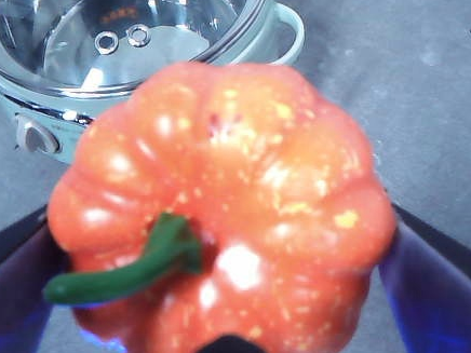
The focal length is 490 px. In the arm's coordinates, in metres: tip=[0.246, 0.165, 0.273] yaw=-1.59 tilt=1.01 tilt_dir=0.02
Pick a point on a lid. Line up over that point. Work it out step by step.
Lid: pixel (109, 9)
Going straight down, the gripper lands at: (222, 210)
Offset right in the picture ≈ -0.126 m
Offset up in the picture ≈ 0.325 m
Picture right, in the arm's axes = (cos(yaw), sin(yaw)) = (cos(-1.59), sin(-1.59)) = (-0.019, -1.000)
Picture up, in the arm's axes = (-sin(yaw), cos(yaw)) = (1.000, -0.019)
Move = offset right · picture right + offset up · picture up = -0.126 · (-0.019, -1.000) + 0.325 · (1.000, -0.019) = (0.327, 0.120) m
Goal = tip + move = (0.246, 0.165) + (0.327, 0.120) = (0.573, 0.285) m
Length of the move = √(0.327² + 0.120²) = 0.348 m
Lined up to begin with (within 0.02 m)? 0.348 ≥ 0.02, so no
